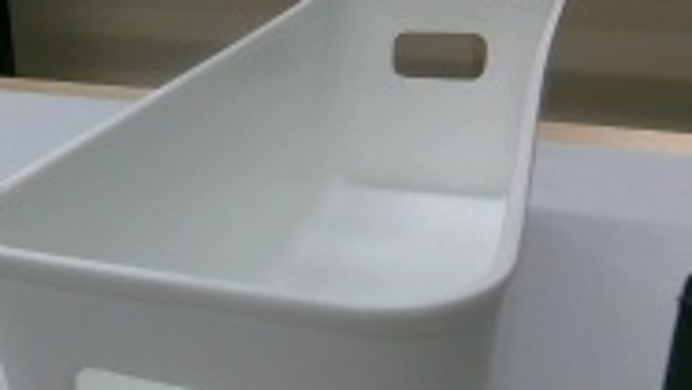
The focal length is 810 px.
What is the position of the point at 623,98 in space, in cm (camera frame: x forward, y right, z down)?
(154.9, 47.3, -16.6)

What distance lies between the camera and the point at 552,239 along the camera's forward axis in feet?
1.172

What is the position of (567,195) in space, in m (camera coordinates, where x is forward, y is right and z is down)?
(0.398, 0.099, 0.001)

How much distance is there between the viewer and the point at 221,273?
27.2 cm

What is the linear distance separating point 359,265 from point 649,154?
0.614 ft

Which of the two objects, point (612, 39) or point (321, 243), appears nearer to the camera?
point (321, 243)

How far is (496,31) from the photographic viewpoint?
1.190 feet

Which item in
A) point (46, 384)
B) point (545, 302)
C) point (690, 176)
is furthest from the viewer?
point (690, 176)

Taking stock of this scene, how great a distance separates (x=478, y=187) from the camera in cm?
38.7

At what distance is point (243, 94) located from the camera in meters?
0.271

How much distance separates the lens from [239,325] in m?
0.121

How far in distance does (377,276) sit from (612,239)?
10.3 centimetres

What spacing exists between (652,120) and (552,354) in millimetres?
1360

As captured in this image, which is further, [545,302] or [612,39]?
[612,39]

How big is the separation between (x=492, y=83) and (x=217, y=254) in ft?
0.548

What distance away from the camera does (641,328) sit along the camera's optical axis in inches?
11.76

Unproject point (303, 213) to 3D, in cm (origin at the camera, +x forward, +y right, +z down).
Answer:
(35.8, -2.0, 0.8)

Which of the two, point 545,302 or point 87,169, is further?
point 545,302

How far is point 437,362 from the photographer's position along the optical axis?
12.0 cm

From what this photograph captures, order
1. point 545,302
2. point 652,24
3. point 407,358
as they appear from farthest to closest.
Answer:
point 652,24 > point 545,302 > point 407,358

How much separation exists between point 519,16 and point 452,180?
7.7 cm

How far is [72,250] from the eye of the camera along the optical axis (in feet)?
0.583

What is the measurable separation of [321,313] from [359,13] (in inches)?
10.72
